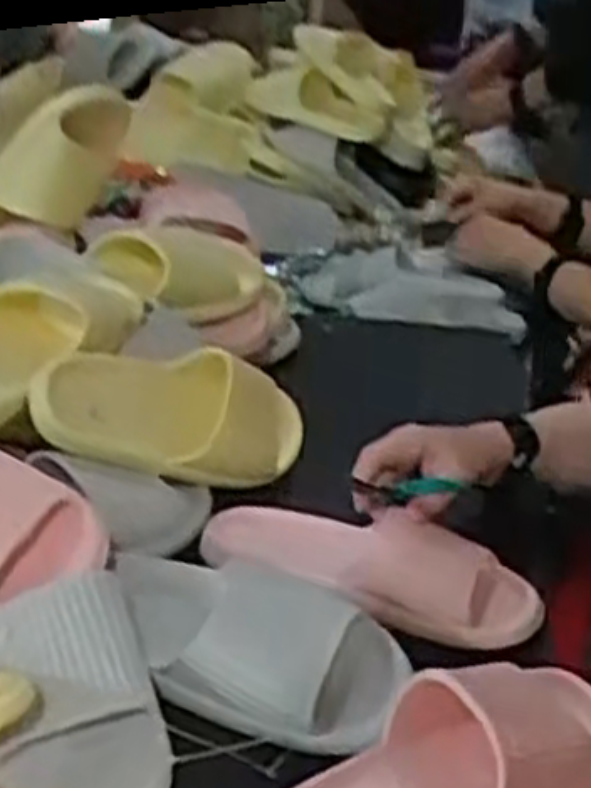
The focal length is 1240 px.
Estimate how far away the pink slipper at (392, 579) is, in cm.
93.7
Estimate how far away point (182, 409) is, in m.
1.00
